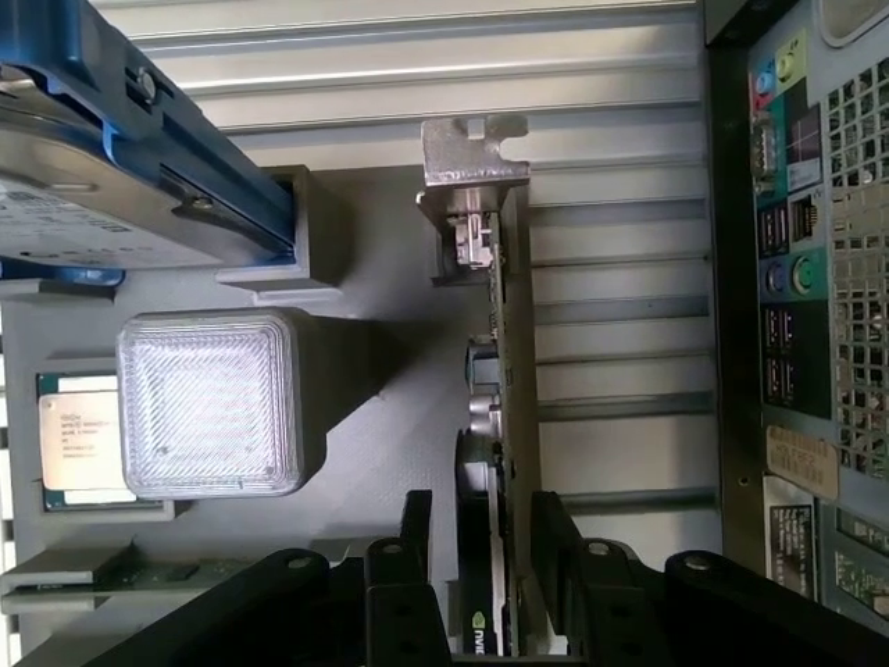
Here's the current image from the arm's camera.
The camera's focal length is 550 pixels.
### If I put my fingers on the left side of the pale ribbed square block at column 210, row 403, from the camera's view, are they between the pale ribbed square block at column 210, row 403 and the silver end bracket at column 472, row 152?
no

### If the image's left-right axis were reversed, which side of the pale ribbed square block at column 210, row 403 would the gpu at column 503, row 361 be on: right or left?
left

### If a function returns true when its first argument is nearer the camera, does `check(the pale ribbed square block at column 210, row 403, the gpu at column 503, row 361)` return true?
yes

### Going straight to the blue-framed hard drive at column 127, row 182 from the silver end bracket at column 472, row 152, does the wrist move toward the image's left or right side?
left

### If a portrait-mode effect kept the foreground crisp and blurred the background, which of the gpu at column 503, row 361 or the silver end bracket at column 472, row 152 would end up blurrier?
the gpu

